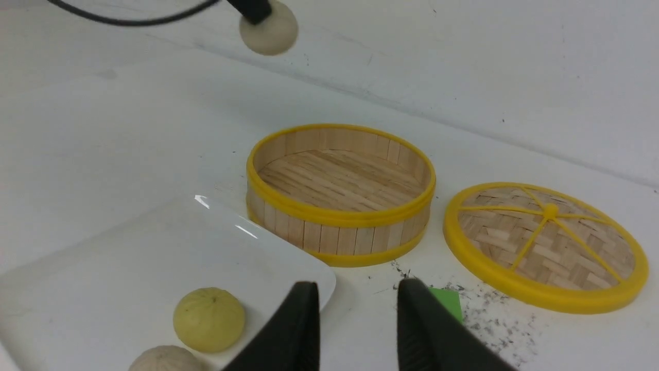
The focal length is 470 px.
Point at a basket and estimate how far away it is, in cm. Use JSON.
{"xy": [342, 178], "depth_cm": 58.9}
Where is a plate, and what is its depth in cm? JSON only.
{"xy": [90, 299], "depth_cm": 41.8}
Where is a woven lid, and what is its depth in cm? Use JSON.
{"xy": [557, 246], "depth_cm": 49.8}
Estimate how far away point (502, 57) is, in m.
0.752
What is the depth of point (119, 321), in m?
0.399
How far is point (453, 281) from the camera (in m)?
0.486
